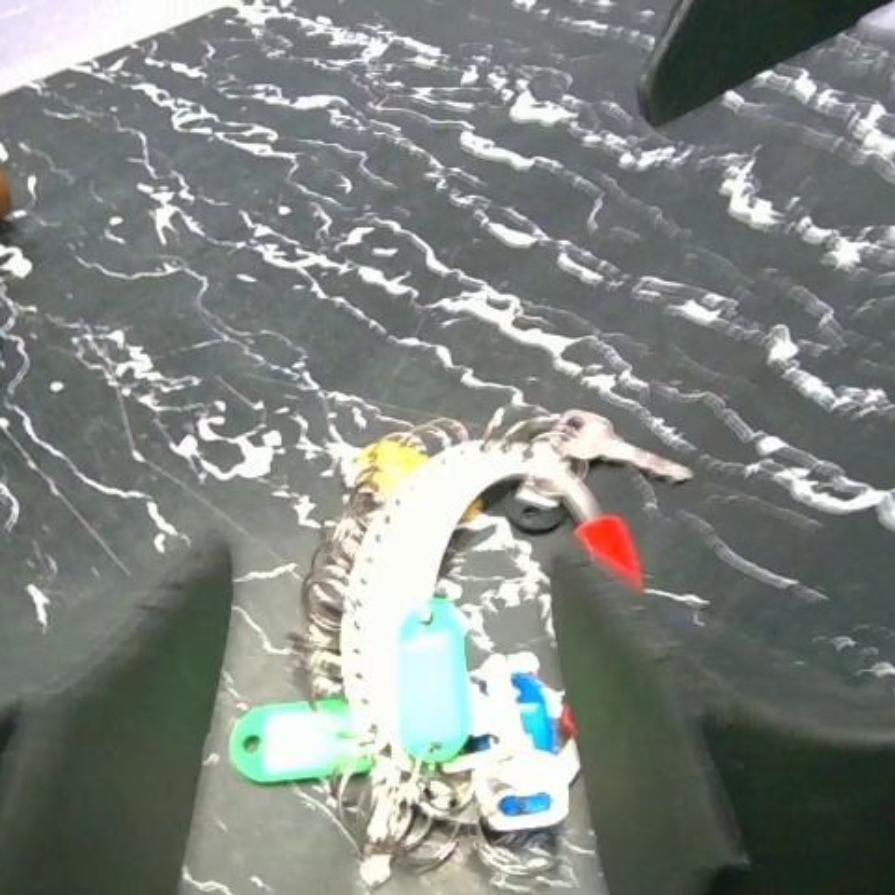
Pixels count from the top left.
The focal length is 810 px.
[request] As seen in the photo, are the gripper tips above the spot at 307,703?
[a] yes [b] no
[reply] [a] yes
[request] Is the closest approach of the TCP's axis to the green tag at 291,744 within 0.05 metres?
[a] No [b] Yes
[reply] [a] No
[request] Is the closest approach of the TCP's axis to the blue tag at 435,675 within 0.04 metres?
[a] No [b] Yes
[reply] [a] No
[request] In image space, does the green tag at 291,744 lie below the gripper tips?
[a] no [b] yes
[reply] [b] yes
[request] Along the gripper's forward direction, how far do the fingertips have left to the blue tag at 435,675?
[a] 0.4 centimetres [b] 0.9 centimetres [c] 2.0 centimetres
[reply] [c] 2.0 centimetres
